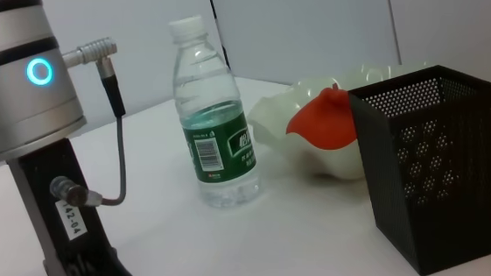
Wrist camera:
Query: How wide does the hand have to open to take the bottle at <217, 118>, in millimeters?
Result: Around 59 mm, I'd say.
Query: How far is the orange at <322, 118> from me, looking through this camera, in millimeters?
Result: Estimated at 488 mm.
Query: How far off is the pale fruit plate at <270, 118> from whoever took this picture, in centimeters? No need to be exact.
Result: Roughly 57 cm.
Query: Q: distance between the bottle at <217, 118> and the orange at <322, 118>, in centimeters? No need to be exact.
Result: The distance is about 10 cm.
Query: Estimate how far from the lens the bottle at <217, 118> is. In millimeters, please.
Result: Roughly 473 mm.
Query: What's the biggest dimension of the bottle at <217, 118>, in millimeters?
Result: It comes to about 177 mm.
